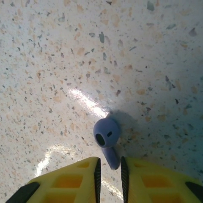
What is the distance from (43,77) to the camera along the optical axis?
111mm

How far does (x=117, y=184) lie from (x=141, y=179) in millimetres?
44

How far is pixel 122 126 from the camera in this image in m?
0.092

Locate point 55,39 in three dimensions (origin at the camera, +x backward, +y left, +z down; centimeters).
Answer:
(-9.9, 2.7, -3.6)

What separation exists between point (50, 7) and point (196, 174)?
0.118 meters

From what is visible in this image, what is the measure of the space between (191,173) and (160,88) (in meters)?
0.046

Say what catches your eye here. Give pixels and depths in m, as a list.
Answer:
- table (162, 63): 0.074 m

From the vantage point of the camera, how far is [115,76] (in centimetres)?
8.7

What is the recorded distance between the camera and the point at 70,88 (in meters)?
0.102

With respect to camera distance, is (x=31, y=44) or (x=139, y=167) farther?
(x=31, y=44)

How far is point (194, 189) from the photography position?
2.17 inches

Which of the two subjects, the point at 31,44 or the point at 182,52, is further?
the point at 31,44

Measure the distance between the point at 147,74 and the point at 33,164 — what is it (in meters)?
0.120

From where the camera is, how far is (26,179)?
15.2 cm

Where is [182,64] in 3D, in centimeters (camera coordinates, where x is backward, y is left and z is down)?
(-7.1, -3.5, -1.6)

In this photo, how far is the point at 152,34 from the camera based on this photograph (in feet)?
0.240

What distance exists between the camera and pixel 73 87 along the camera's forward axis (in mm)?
101

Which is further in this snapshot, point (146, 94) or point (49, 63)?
point (49, 63)
